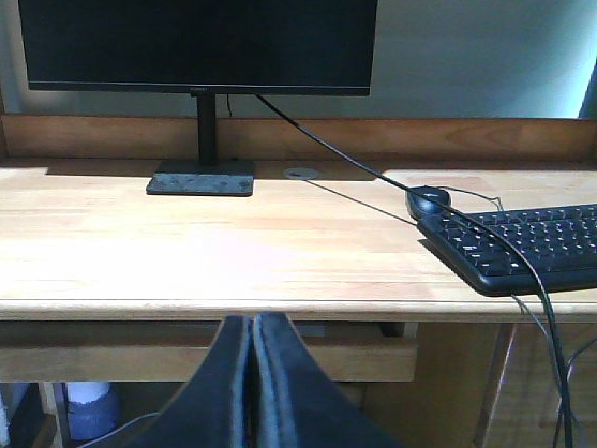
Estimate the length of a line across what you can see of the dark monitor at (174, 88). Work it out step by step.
Actual size ≈ 53.4 cm
Opposite edges: (29, 88), (369, 88)
Size in pixels = 369 - 29 = 340 px
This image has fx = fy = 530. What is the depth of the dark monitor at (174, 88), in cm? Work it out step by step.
Depth = focal length * actual size / size in pixels = 530 * 53.4 / 340 = 83.2 cm
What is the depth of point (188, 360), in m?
0.599
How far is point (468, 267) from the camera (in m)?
0.601
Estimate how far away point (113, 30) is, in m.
0.807
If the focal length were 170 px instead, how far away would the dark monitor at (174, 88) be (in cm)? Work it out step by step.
Depth = focal length * actual size / size in pixels = 170 * 53.4 / 340 = 26.7 cm
